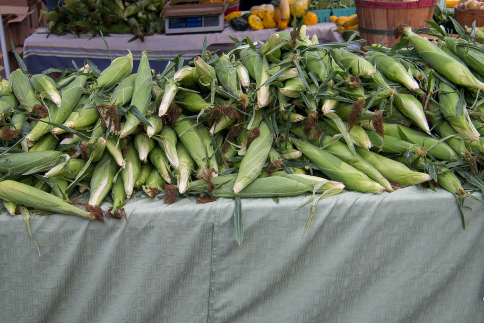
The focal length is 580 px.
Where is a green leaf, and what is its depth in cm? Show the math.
Location: (238, 220)
Endpoints: (237, 195), (239, 245)
Span in pixels = √((239 - 237)² + (245 - 195)²) = 50 px
Real span ≈ 9.7 cm
Distance from the camera = focal length × real span / span in pixels = 580 × 9.7 / 50 = 112.5 cm
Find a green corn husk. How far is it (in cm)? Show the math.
Location: (269, 185)
Endpoints: (189, 188), (343, 185)
Span in pixels = √((343 - 189)² + (188 - 185)²) = 154 px
Real span ≈ 30.7 cm
Distance from the camera = focal length × real span / span in pixels = 580 × 30.7 / 154 = 115.6 cm
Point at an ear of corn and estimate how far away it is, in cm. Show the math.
Location: (338, 168)
Endpoints: (290, 140), (380, 192)
Span in pixels = √((380 - 290)² + (192 - 140)²) = 104 px
Real span ≈ 20.8 cm
Distance from the camera = focal length × real span / span in pixels = 580 × 20.8 / 104 = 116.0 cm
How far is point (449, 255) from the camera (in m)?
1.177
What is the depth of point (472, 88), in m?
1.226
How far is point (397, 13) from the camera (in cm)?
171.3
